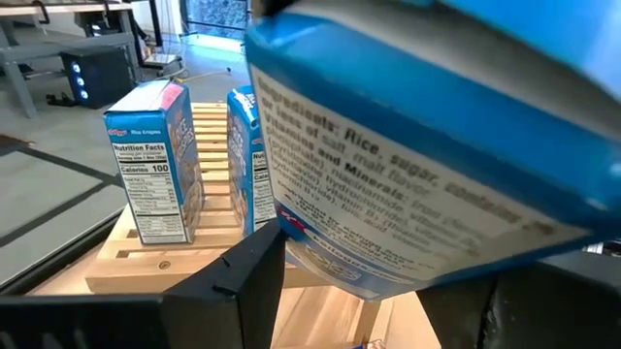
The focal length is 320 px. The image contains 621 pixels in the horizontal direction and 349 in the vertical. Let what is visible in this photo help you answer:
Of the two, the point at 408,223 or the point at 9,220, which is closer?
the point at 408,223

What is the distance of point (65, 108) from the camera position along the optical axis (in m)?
2.945

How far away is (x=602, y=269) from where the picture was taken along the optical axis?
0.172 ft

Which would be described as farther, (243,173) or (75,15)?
(75,15)

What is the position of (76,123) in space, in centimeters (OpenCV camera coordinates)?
(-204.7, -46.7, 268.1)

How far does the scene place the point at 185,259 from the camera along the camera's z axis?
27.0 cm

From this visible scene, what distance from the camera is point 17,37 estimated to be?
8.639ft

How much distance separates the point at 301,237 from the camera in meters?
0.094

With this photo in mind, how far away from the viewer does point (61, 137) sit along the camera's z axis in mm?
2444

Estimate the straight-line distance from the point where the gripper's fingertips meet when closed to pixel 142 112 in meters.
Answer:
0.174

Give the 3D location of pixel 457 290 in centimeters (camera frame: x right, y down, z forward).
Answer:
(3.2, 2.5, 7.0)

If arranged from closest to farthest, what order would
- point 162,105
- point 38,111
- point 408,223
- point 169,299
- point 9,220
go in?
point 169,299 < point 408,223 < point 162,105 < point 9,220 < point 38,111

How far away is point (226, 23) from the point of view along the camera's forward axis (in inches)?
174.73

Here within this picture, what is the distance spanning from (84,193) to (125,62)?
1776mm

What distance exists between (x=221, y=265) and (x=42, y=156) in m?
2.813

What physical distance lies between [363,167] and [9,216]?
226.1 centimetres

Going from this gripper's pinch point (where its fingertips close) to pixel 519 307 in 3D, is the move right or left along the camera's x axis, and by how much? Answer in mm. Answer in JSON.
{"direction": "right", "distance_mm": 24}

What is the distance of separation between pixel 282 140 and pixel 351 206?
2.0cm

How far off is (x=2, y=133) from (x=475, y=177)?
3.402 meters

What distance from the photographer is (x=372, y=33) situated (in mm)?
45

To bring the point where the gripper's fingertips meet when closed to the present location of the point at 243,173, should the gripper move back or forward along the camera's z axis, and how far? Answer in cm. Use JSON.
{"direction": "forward", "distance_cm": 14.3}

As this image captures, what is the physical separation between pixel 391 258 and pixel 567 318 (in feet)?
0.116

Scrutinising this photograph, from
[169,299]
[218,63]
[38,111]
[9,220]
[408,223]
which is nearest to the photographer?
[169,299]

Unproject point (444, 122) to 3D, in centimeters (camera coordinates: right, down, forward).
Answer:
(1.8, -0.7, 4.3)

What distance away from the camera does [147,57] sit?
11.886 ft

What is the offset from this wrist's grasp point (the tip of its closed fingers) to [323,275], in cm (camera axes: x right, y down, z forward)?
(-0.6, 1.6, 0.3)

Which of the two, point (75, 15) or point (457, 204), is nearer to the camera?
point (457, 204)
